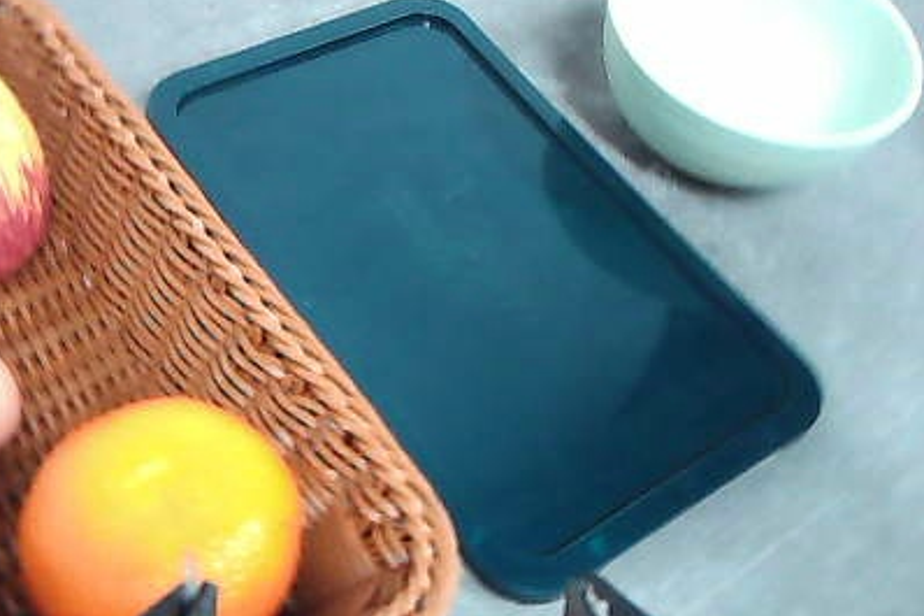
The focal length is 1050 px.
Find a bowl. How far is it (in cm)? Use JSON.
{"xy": [760, 66], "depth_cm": 53.4}
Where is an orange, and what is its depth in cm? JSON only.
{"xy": [163, 496], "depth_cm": 27.7}
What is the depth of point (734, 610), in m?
0.36
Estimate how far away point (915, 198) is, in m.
0.49
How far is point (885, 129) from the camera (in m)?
0.43
